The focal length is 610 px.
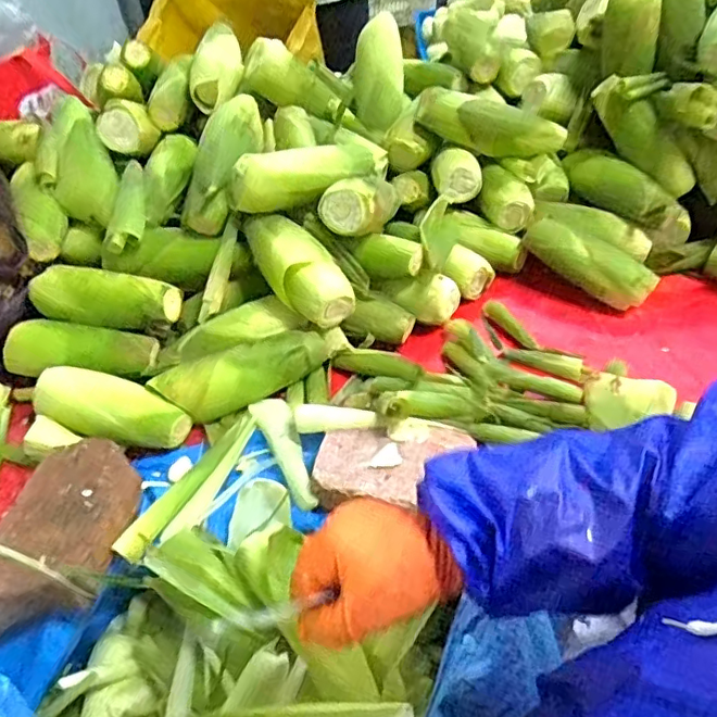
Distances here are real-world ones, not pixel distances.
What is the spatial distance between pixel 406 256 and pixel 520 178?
26.7cm

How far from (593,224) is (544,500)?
601 mm

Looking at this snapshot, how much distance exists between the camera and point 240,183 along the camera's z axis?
0.767m

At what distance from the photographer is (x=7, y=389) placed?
75.6cm

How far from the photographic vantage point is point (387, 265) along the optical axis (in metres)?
0.801

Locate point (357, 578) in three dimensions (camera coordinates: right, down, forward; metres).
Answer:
(0.000, 0.134, 0.370)

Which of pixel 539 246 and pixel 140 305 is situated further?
pixel 539 246

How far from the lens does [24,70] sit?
3.513ft

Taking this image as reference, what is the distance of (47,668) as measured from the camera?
0.570 m

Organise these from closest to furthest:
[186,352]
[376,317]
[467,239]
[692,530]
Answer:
1. [692,530]
2. [186,352]
3. [376,317]
4. [467,239]

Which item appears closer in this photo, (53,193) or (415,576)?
(415,576)

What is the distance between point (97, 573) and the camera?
566 mm

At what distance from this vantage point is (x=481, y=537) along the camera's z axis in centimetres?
36.0

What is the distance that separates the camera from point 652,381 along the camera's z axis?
71.1 cm

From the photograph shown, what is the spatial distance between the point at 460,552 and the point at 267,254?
0.489m

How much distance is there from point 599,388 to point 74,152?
739mm

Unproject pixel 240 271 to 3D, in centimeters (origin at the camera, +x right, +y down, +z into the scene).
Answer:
(-16.1, -12.0, 82.9)

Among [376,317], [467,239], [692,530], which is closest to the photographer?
[692,530]

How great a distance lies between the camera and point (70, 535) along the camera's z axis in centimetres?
57.9

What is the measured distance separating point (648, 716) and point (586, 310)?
68.4 centimetres

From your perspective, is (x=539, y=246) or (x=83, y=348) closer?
(x=83, y=348)

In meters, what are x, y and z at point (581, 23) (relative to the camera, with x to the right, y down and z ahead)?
(0.328, -0.492, 0.890)

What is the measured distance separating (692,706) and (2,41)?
4.493 feet
